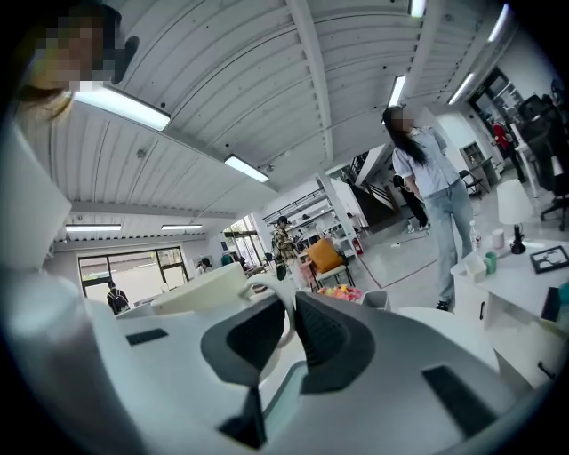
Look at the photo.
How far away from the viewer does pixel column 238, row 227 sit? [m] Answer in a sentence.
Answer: The camera is separated from pixel column 238, row 227 by 5.533 meters.
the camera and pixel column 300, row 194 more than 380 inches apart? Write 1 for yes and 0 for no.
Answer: 0
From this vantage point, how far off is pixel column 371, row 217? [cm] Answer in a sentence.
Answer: The range from the camera to pixel column 371, row 217 is 504.2 centimeters.
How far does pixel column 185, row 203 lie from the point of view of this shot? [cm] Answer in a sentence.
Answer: Looking through the camera, pixel column 185, row 203 is about 291.2 centimeters away.
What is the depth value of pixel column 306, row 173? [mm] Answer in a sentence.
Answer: In this image, the depth of pixel column 306, row 173 is roughly 4032 millimeters.
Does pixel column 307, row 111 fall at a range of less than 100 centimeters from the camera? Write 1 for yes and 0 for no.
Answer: 0
